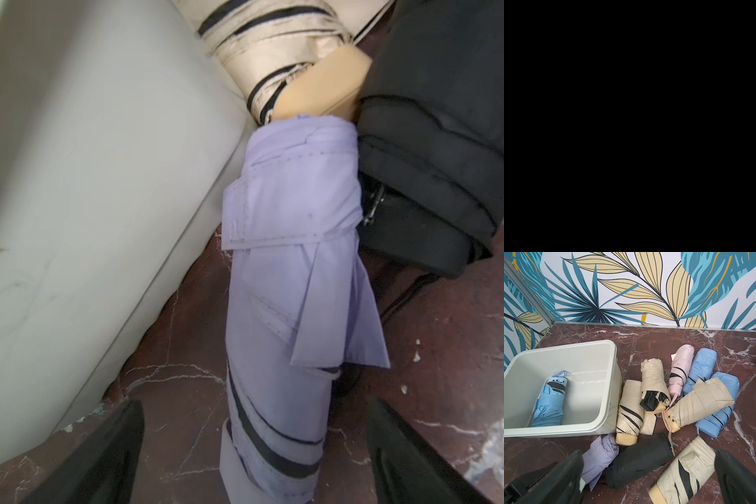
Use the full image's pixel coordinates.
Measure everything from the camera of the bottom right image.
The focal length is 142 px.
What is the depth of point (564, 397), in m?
0.467
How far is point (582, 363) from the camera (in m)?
0.413
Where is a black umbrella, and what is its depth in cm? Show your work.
Position in the image: (639, 461)
Edge pixels: (605, 476), (671, 443)
Size in the image = sqrt((671 - 605)^2 + (476 - 443)^2) = 74 px
Actual size: about 15.8 cm
Depth = focal length * actual size / size in the image = 142 * 15.8 / 74 = 30.3 cm
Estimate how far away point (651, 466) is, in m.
0.307
